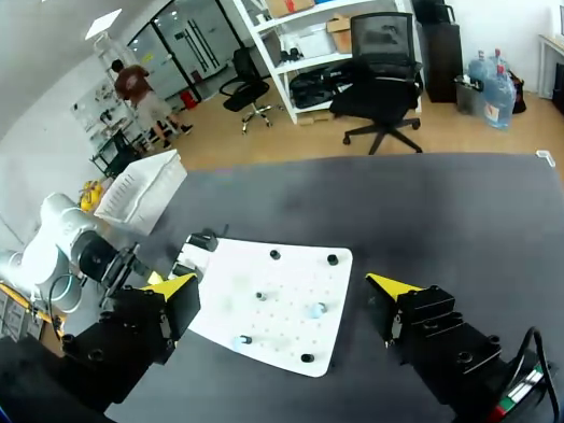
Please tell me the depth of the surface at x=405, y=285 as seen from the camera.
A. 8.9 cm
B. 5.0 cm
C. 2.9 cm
A
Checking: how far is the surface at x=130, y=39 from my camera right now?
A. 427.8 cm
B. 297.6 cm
B
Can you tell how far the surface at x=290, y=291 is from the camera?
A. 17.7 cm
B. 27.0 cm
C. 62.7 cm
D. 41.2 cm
B
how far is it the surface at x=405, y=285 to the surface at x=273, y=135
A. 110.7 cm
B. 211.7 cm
B
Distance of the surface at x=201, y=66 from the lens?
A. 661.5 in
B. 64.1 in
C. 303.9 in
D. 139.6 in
D
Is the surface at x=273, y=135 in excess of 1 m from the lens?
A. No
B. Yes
B
